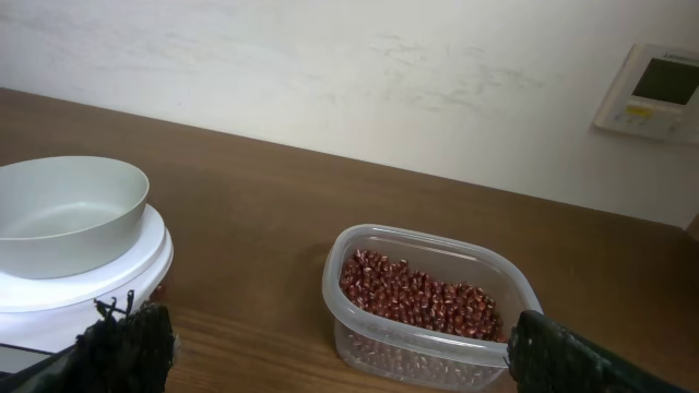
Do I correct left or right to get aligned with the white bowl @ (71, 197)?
Left, as far as I can tell.
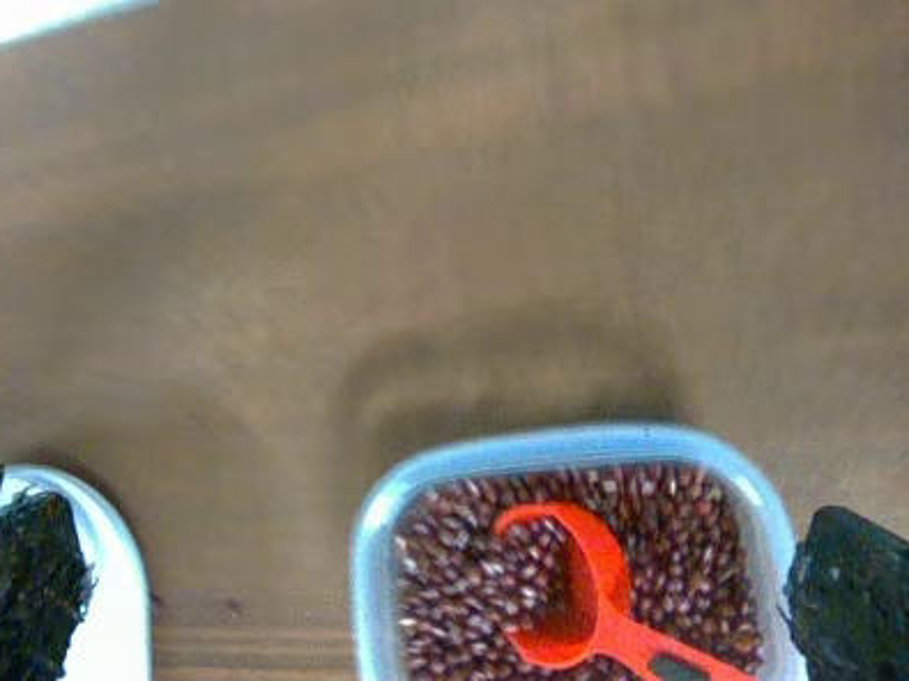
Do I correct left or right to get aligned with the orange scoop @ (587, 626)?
Right, as far as I can tell.
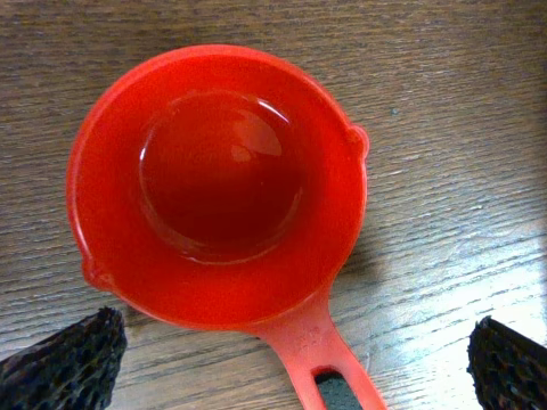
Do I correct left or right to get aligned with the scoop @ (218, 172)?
Left, as far as I can tell.
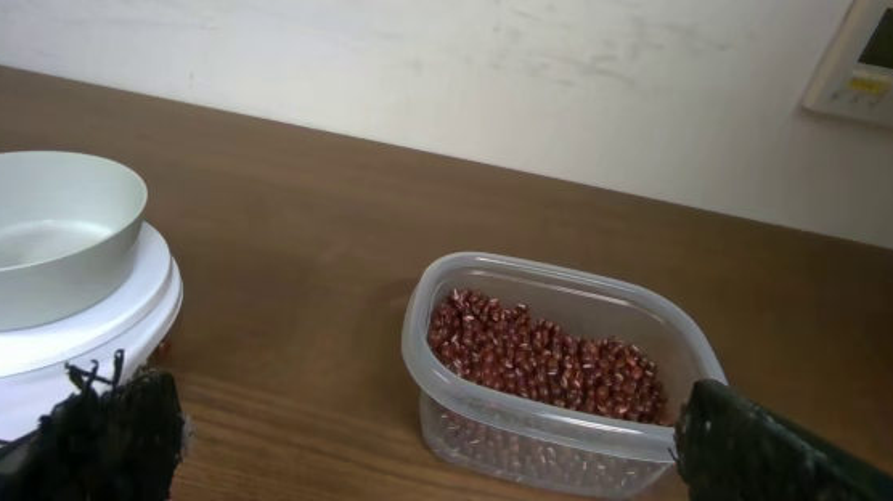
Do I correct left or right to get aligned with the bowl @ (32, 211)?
Left, as far as I can tell.
